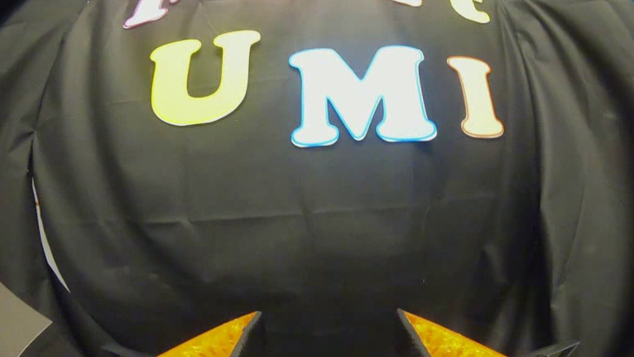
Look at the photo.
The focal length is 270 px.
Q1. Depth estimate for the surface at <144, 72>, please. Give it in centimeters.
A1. 59.2 centimeters

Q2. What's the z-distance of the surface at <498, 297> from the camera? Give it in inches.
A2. 24.9 inches

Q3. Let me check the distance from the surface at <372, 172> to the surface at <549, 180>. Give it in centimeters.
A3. 48.7 centimeters

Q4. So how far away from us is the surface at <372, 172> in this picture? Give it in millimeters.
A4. 632 millimeters

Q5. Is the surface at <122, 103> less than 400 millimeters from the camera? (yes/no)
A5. no

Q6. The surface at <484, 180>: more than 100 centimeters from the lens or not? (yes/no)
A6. no

